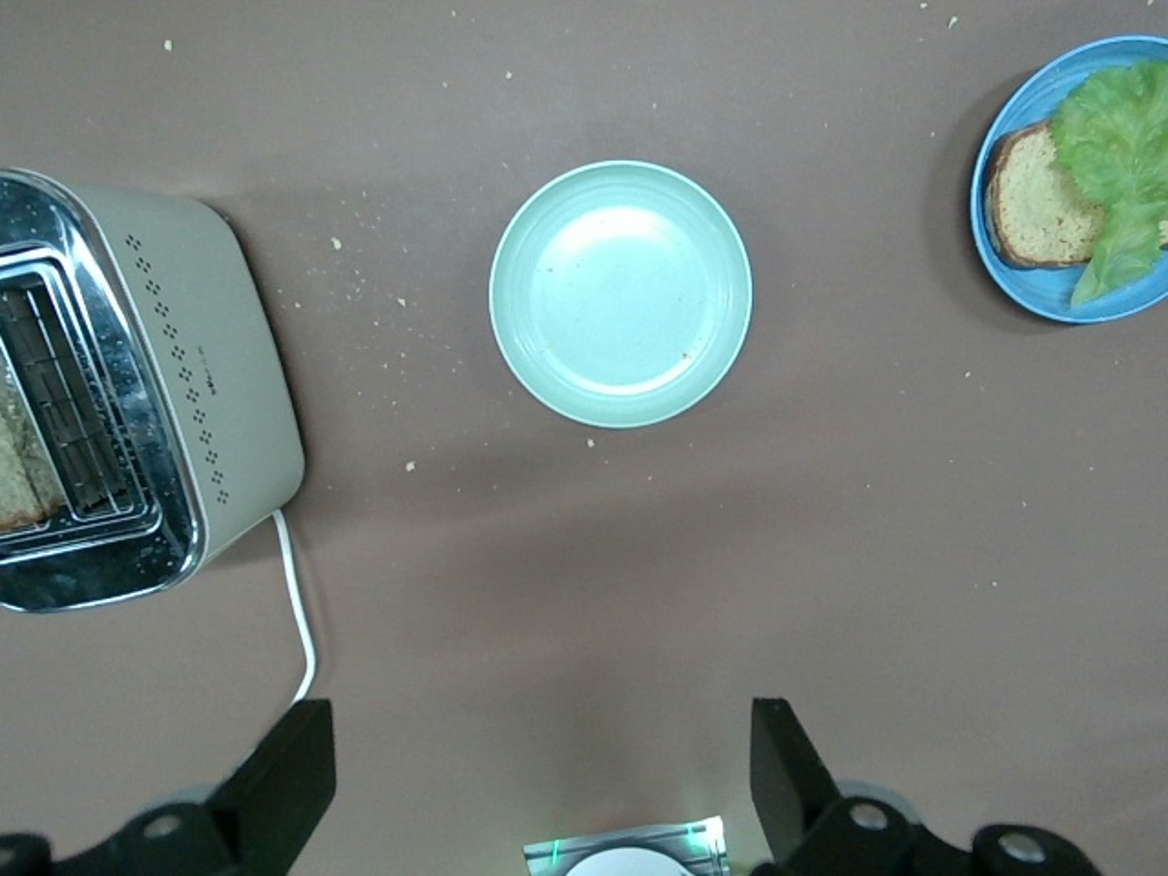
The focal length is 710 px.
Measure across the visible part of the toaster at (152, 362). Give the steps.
Real span ≈ 25.2 cm
Opposite edges: (152, 194), (152, 590)
Apparent span = 590 - 194 = 396 px
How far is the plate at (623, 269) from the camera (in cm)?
53.0
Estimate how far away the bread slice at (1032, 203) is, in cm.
54.1
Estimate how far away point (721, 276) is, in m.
0.540
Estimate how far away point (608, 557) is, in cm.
61.0
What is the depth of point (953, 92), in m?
0.522
